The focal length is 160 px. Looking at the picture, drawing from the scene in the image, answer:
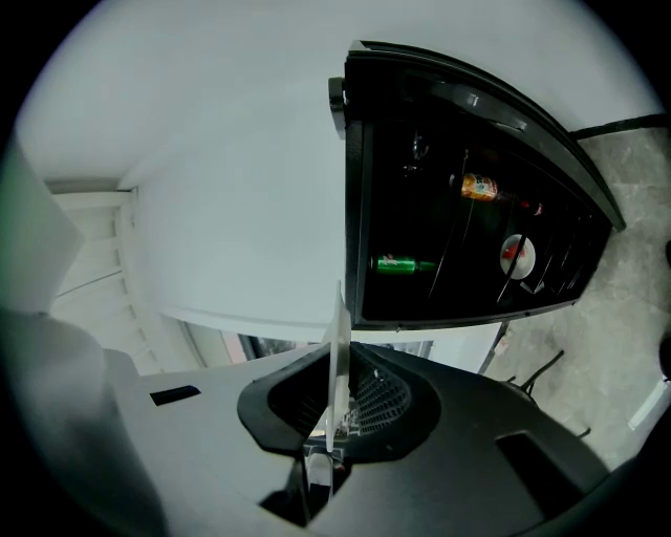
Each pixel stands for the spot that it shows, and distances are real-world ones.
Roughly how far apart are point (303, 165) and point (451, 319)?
0.630 m

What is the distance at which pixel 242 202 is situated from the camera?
1.791 ft

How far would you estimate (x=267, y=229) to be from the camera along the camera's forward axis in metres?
0.575

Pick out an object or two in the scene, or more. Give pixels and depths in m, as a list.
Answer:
- orange-labelled bottle [480, 188]: 0.259 m
- green can [405, 264]: 0.356 m

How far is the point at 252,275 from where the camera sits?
2.091 ft

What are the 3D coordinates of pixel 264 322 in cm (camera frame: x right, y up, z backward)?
(-38.1, -26.9, -71.6)

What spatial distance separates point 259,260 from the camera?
2.019ft

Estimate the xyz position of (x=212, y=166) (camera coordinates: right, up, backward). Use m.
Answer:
(-0.553, 0.435, -0.495)

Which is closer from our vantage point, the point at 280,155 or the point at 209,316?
the point at 280,155

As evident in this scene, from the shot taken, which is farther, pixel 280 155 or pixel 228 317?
pixel 228 317

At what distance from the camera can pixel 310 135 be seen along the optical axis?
45.4 centimetres

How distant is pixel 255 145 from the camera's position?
0.467 meters

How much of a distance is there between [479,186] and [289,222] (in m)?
0.580

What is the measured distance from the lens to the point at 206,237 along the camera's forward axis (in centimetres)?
59.8

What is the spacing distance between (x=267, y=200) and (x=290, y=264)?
263 mm

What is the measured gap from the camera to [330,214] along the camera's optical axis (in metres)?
0.548

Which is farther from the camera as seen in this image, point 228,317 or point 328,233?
point 228,317

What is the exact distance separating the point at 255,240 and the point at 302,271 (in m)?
0.231
